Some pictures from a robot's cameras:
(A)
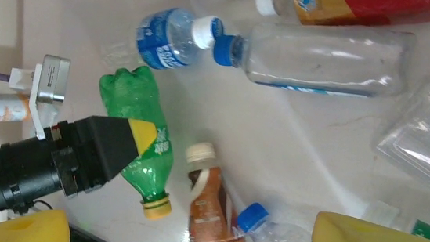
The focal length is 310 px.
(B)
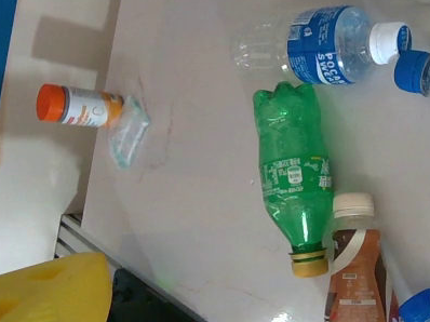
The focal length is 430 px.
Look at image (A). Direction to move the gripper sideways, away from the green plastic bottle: right.
